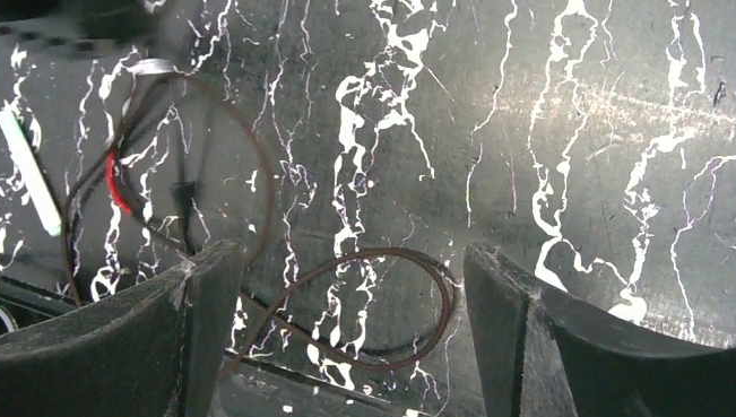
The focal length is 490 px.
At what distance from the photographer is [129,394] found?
83mm

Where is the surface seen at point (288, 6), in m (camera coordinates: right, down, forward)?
(-0.056, -0.145, 0.346)

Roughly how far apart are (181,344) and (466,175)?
9.35 inches

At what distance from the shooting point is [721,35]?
0.860 feet

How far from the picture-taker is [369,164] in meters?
0.334

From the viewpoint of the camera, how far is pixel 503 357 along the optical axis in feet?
0.352

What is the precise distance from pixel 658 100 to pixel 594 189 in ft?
0.201

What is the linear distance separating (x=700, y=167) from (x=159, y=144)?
0.373 metres

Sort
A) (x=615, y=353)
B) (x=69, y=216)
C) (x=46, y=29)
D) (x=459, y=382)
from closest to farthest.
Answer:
(x=615, y=353) < (x=46, y=29) < (x=459, y=382) < (x=69, y=216)

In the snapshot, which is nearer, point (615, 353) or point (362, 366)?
point (615, 353)

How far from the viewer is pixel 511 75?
0.300 meters

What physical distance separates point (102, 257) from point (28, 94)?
16.4 centimetres

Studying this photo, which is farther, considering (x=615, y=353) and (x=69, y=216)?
(x=69, y=216)

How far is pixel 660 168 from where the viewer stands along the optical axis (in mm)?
276

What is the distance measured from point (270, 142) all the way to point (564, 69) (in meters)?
0.204

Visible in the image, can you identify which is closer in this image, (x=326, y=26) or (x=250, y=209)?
(x=326, y=26)

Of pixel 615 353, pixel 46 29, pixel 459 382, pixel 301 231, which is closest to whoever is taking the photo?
pixel 615 353

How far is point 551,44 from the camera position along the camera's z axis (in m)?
0.291

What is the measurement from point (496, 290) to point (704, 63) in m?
0.242

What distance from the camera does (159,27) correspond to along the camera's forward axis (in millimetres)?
384

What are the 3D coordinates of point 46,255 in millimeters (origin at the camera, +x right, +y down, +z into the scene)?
(-286, 42, 438)

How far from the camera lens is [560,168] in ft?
0.964

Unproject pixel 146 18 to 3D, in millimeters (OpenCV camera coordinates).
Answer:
(-154, -132, 338)
